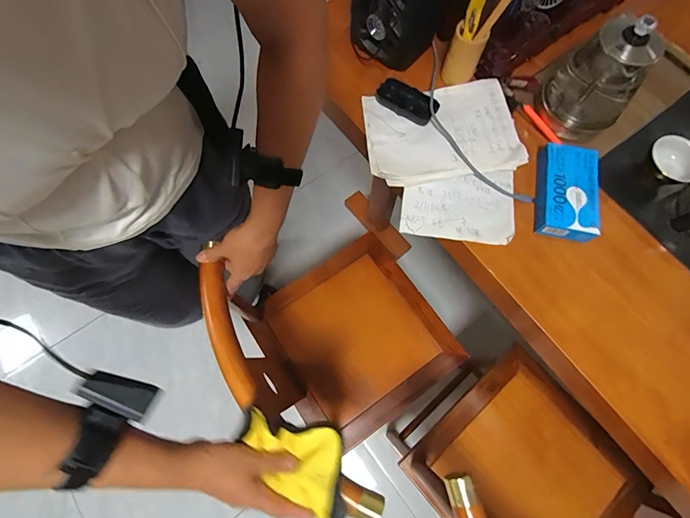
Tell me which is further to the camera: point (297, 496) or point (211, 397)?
point (211, 397)

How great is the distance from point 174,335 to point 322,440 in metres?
0.978

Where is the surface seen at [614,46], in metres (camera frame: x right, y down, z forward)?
(0.388, -0.306, 0.521)

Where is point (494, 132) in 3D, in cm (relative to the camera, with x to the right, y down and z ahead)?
(26.3, -22.3, 63.7)

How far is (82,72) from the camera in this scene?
242mm

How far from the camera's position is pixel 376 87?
67.8 cm

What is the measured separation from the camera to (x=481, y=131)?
0.636 meters

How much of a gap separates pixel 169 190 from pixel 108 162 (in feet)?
0.327

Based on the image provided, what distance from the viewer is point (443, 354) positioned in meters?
0.835

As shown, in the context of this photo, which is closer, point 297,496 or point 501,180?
point 297,496

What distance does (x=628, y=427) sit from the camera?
511 millimetres

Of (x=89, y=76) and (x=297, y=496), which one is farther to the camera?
(x=297, y=496)

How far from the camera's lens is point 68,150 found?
27.5 cm

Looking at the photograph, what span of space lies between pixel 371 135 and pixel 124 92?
0.446 metres

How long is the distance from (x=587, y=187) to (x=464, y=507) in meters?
0.508

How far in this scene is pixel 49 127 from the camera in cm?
25.0

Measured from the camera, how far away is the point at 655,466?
0.506 m

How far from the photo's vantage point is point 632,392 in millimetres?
536

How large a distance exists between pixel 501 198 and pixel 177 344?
109.6 cm

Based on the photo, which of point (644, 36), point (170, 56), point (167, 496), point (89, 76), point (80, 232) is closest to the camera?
point (89, 76)

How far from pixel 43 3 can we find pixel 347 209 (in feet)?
3.864

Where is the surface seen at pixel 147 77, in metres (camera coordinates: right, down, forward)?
(-0.155, -0.142, 0.283)

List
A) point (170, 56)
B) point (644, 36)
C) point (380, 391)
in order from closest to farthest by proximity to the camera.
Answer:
point (170, 56) < point (644, 36) < point (380, 391)
